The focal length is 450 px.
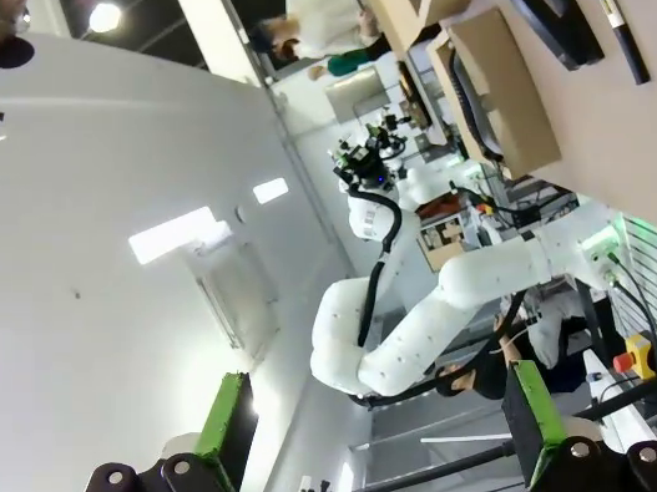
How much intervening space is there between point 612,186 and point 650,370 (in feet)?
1.794

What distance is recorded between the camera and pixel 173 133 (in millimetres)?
3390

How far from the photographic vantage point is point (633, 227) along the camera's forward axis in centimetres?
70.6

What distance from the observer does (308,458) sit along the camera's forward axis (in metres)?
3.036

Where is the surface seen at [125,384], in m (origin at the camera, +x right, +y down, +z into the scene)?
(-0.980, 0.651, 1.952)

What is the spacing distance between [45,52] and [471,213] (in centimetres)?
311.5

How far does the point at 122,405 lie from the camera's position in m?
1.872

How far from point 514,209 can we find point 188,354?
1.988 metres

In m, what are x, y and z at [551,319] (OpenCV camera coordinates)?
(1.402, 0.457, 2.588)

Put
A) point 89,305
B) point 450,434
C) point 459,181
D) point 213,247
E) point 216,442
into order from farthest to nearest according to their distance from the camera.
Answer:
point 450,434, point 213,247, point 459,181, point 89,305, point 216,442

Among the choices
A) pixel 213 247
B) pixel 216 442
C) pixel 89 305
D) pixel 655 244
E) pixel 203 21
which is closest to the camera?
pixel 216 442

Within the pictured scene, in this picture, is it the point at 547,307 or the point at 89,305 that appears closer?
the point at 89,305

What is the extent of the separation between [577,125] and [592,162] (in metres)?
0.050

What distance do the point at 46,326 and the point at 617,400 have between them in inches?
78.73

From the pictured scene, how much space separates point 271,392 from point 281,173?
300.1 centimetres

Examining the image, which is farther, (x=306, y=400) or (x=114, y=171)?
(x=306, y=400)

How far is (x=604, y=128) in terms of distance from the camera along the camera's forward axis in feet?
1.348

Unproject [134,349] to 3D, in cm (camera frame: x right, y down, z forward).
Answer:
(-98.7, 51.3, 210.7)

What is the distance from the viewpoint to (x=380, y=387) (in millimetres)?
919

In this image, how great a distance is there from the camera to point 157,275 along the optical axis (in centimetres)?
253.4

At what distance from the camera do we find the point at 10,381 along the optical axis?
1.398 m

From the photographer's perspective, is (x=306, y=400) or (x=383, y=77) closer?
(x=306, y=400)

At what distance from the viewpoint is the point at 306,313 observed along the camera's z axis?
4285 millimetres
